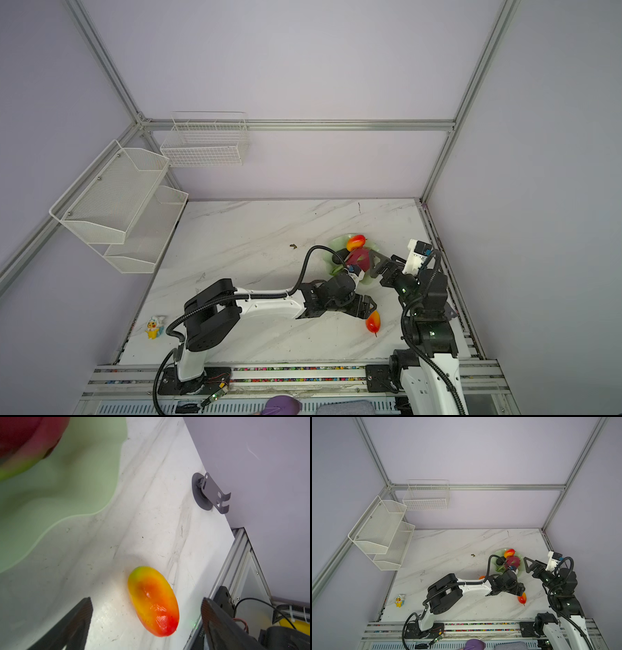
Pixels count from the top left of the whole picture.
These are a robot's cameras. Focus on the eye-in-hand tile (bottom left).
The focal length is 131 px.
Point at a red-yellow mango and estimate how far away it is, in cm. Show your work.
Pixel: (152, 602)
Opposite edges: (135, 610), (173, 592)
Size in the image = sqrt((173 - 135)**2 + (610 - 592)**2) = 42 px
Real size ~ 4.7 cm
Depth = focal length * real size / size in the image = 131 * 4.7 / 42 = 14.7 cm
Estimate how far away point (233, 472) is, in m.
0.354
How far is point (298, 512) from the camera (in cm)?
31.3
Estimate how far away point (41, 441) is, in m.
0.093
